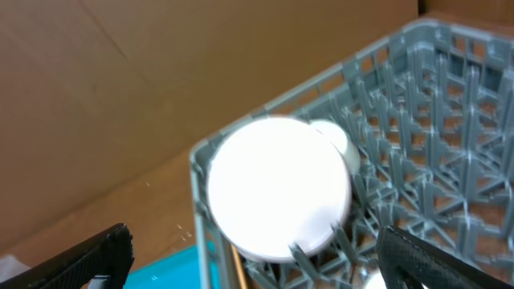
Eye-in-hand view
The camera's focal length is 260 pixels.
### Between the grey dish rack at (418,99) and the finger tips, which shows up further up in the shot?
The grey dish rack at (418,99)

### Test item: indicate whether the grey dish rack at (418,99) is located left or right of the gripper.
Right

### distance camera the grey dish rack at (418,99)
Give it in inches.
17.1 in

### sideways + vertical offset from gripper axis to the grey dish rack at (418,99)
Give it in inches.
Right 10.7 in, then down 1.6 in

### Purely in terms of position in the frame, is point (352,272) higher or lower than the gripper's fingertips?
Lower

